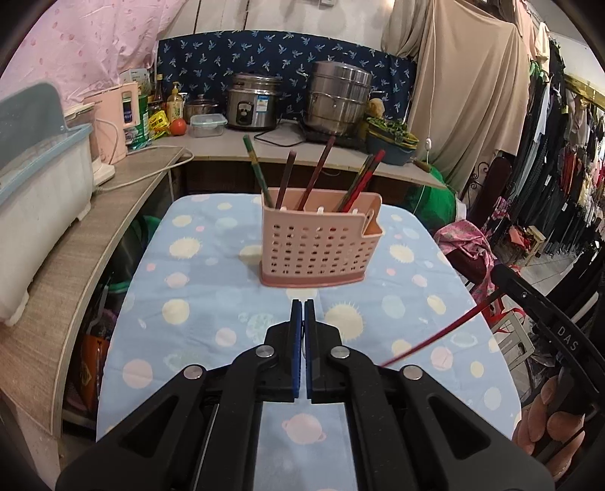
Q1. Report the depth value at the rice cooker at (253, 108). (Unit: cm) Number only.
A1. 82.8

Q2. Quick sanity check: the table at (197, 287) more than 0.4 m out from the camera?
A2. nope

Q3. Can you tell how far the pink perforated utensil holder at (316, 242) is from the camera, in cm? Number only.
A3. 32.1

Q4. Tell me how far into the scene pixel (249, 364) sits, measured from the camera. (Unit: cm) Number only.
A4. 7.0

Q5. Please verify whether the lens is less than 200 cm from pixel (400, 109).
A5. yep

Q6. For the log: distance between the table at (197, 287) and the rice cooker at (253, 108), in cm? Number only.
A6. 80.1

